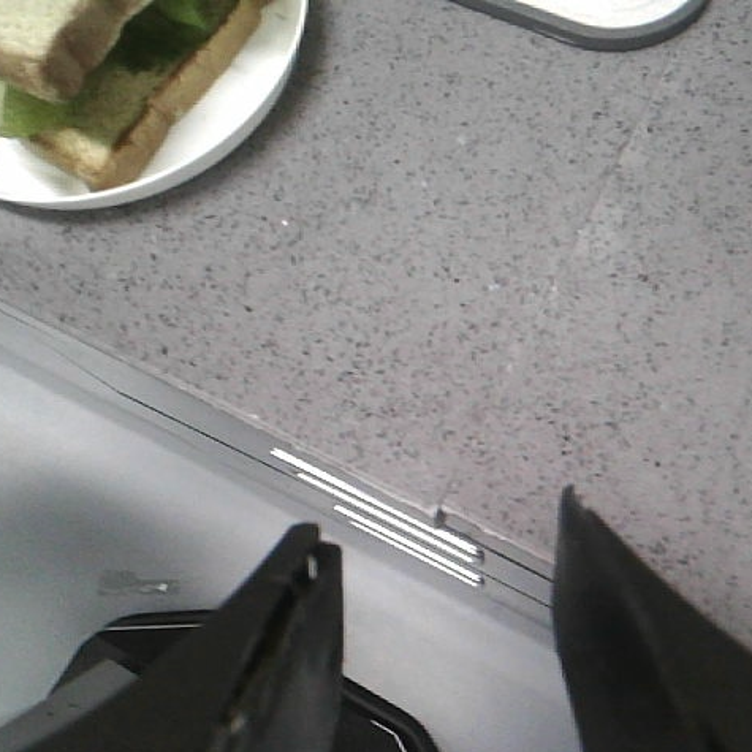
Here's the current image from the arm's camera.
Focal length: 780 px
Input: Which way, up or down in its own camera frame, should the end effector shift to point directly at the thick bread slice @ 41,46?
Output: Up
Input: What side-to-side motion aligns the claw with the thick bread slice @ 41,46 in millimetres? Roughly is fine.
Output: 134 millimeters to the left
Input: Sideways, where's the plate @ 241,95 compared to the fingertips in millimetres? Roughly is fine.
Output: 83 millimeters to the left
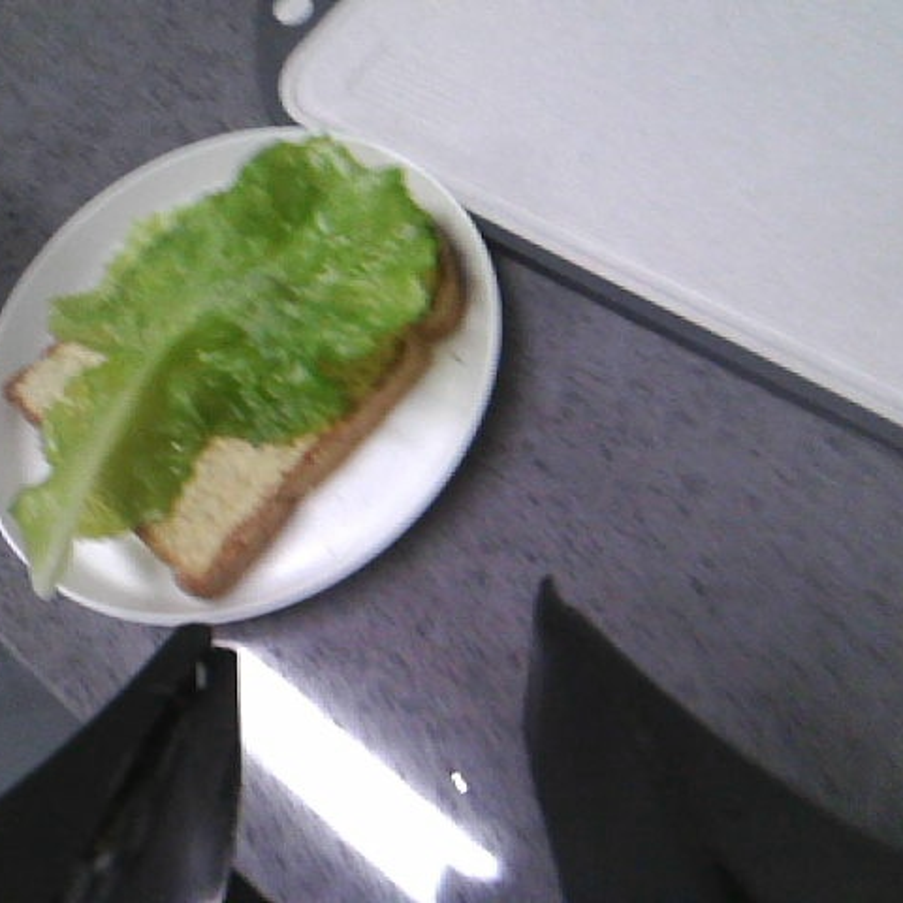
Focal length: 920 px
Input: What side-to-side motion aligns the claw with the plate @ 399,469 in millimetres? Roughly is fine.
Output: 8 millimeters to the right
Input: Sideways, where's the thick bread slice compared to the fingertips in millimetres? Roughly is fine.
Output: 39 millimeters to the left
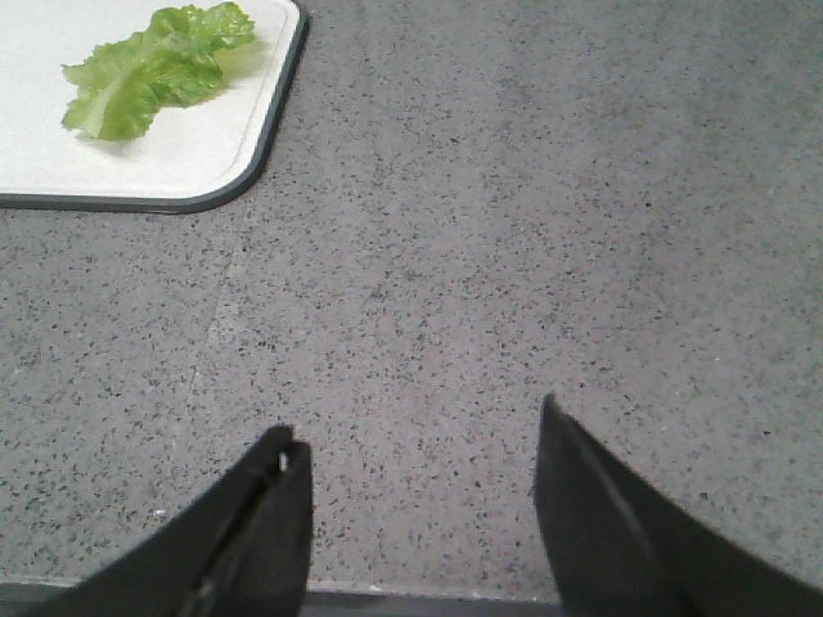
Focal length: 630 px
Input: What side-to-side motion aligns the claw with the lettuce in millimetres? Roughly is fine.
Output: 169 millimeters to the left
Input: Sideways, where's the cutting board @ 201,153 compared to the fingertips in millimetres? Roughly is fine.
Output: 134 millimeters to the left
